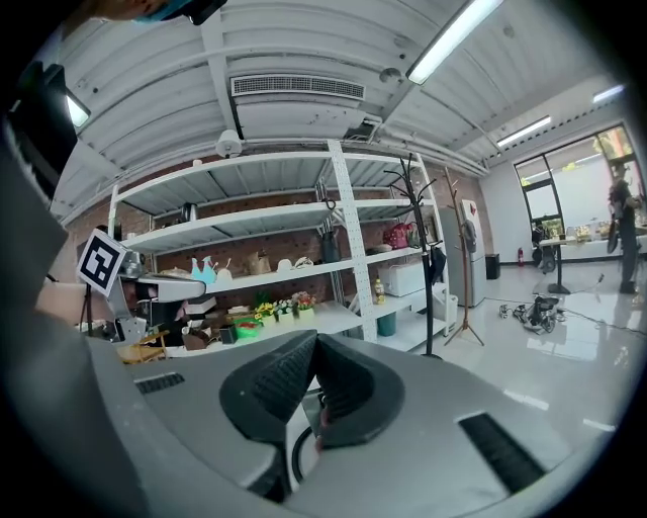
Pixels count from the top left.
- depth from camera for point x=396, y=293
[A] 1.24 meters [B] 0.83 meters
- A
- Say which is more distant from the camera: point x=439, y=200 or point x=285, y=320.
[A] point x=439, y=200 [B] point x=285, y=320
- A
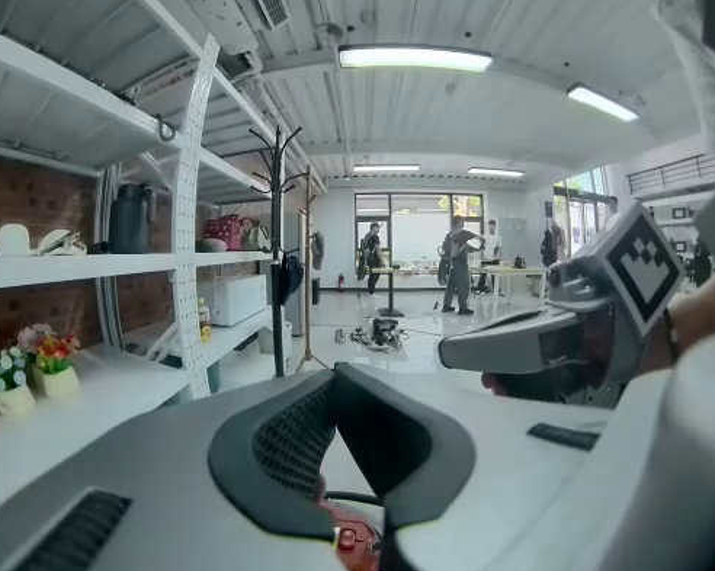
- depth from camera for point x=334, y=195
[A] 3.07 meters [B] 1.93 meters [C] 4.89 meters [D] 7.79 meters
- C
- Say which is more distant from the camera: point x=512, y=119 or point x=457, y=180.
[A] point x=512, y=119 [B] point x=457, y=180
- B
